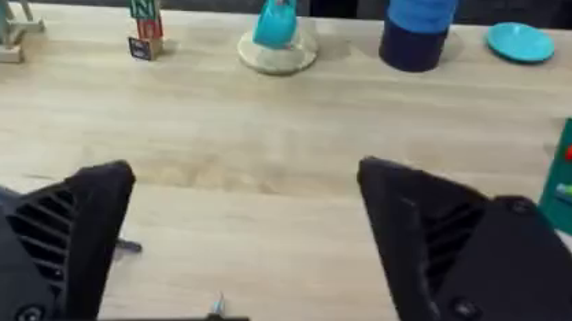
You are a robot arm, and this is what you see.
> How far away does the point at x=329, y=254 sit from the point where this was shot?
43.6 cm
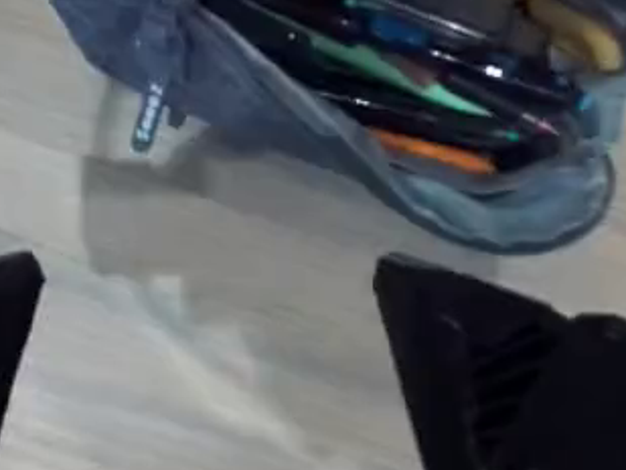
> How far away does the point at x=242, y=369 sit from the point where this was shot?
36.4 cm
